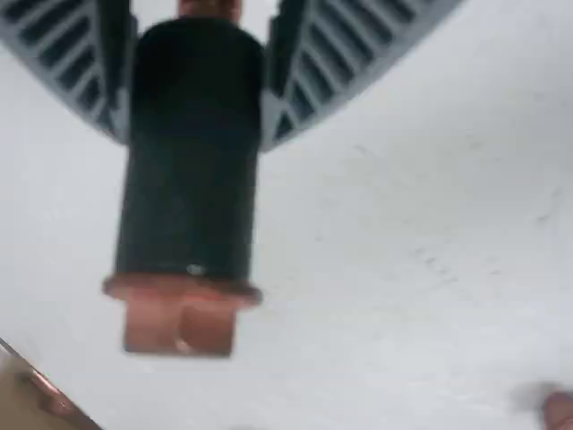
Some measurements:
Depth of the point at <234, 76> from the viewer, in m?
0.107 m

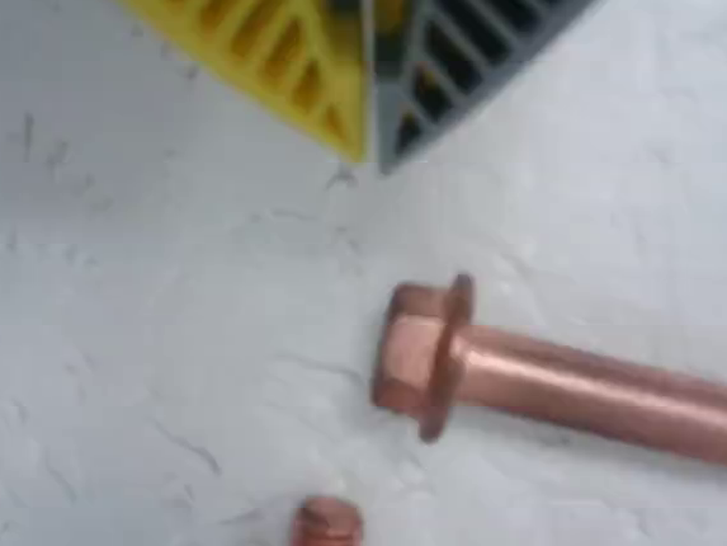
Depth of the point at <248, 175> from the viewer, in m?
0.169 m

